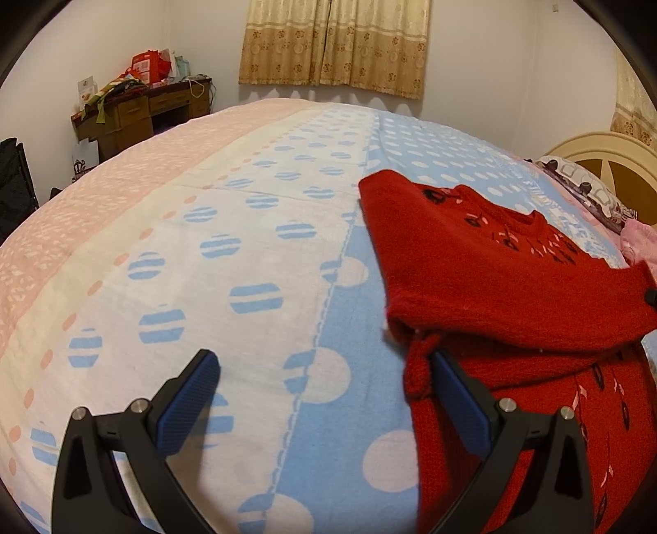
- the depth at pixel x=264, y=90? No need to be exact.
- 1674 mm
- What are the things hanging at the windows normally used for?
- They are used to block light and give privacy.
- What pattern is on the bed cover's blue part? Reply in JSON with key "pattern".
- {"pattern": "white dots"}
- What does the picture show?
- A gripper reaches toward a partly folded red garment on a bed with a pastel patterned cover, with a wooden desk and curtains in the background.
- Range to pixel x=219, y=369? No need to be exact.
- 107 mm
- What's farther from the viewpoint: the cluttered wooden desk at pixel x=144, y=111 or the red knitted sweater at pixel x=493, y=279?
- the cluttered wooden desk
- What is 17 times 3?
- Fifty-one
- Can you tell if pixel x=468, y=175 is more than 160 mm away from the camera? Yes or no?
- yes
